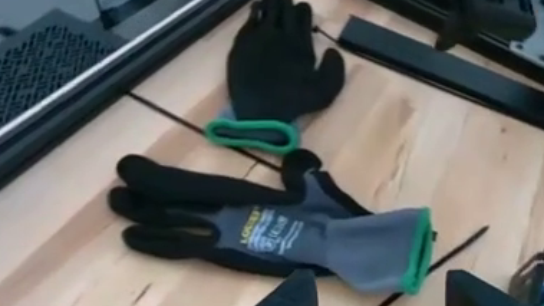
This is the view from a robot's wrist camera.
Would a gripper starting at the left edge of the image have less or more risk of hitting the thin black plastic ziptie at pixel (470,242) than one at the right edge? less
From the camera's view, which side of the black glove at pixel (280,89) faces away from the thin black plastic ziptie at pixel (470,242), right or left, so a sideways reach there won't hit the thin black plastic ziptie at pixel (470,242)? left
Camera's view: is leftward or rightward the way to push the black strip at pixel (437,68) so it ends up touching the black glove at pixel (280,89)? leftward
If a loop walks image rows from top to bottom, which of the thin black plastic ziptie at pixel (470,242) or the black glove at pixel (280,89) does it hit first? the black glove
Suppose the black strip at pixel (437,68) is slid to the left in the camera's view while the gripper stays still. Relative to the gripper, is the black strip at pixel (437,68) moving toward it or away from it? toward it
